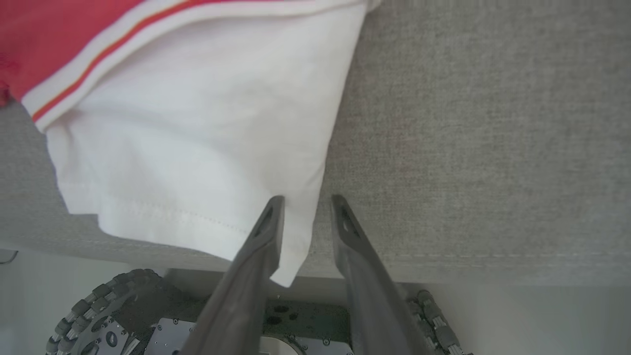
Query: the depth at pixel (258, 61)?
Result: 7.8 cm
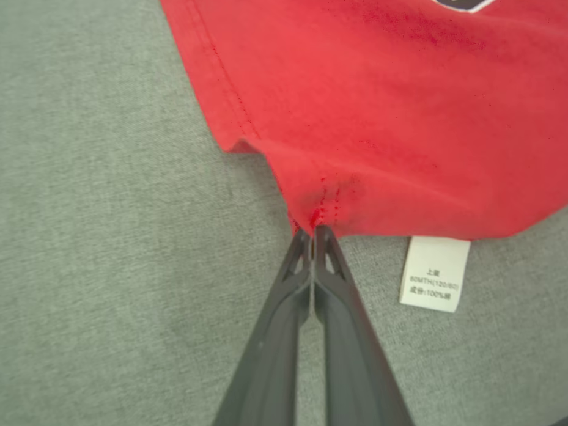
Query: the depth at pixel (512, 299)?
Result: 11.9 cm
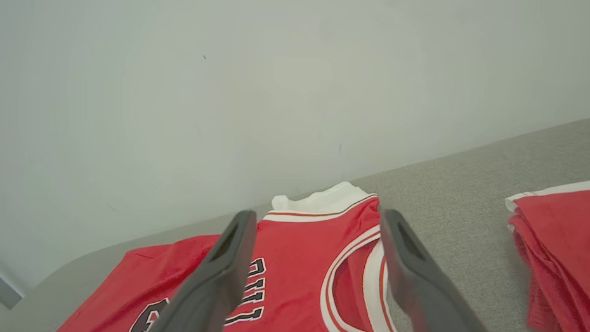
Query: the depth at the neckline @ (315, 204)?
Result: 41.2 cm
